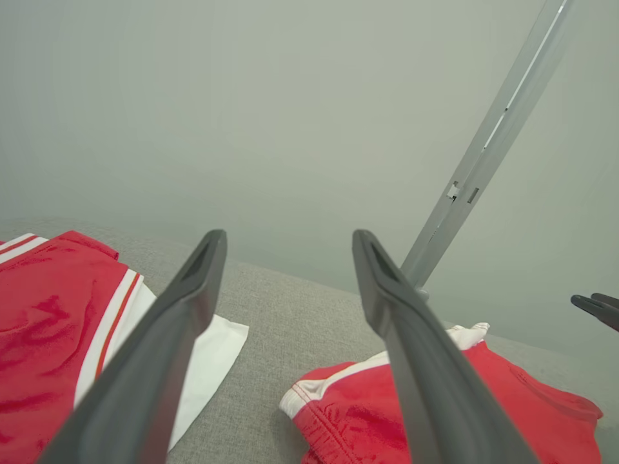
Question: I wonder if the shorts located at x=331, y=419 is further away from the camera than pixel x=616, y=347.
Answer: No.

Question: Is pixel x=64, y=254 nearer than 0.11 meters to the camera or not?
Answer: No.

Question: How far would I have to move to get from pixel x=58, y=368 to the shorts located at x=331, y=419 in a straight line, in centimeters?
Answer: 17.3 centimeters.

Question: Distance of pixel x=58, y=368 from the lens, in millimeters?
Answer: 181 millimeters.

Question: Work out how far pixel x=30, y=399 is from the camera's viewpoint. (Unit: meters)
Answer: 0.157 meters.

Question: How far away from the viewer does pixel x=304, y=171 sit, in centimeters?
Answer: 63.8 centimeters.

